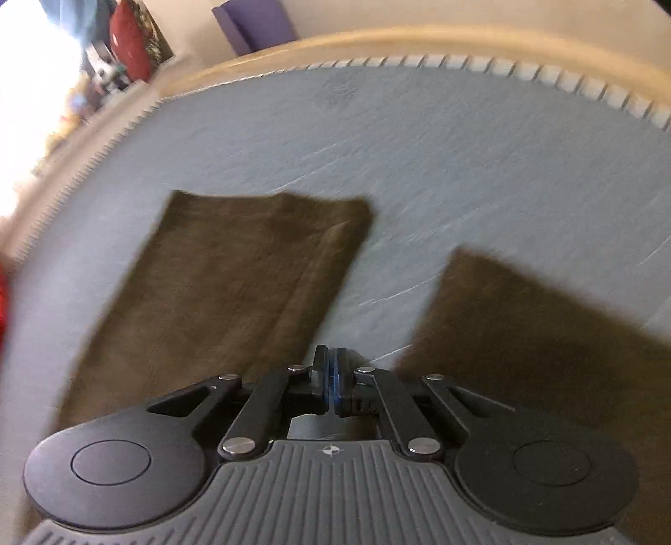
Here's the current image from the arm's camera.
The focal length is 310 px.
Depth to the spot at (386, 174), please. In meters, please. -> Roughly 0.261 m from the viewpoint.
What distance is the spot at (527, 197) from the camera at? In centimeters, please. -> Around 19.8 cm.
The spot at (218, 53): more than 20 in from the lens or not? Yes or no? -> Yes.
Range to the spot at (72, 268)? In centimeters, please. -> 42.8 cm.
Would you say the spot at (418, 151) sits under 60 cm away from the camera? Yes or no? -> Yes.
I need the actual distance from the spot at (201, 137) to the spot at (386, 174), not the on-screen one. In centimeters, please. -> They're about 41.7 cm apart.
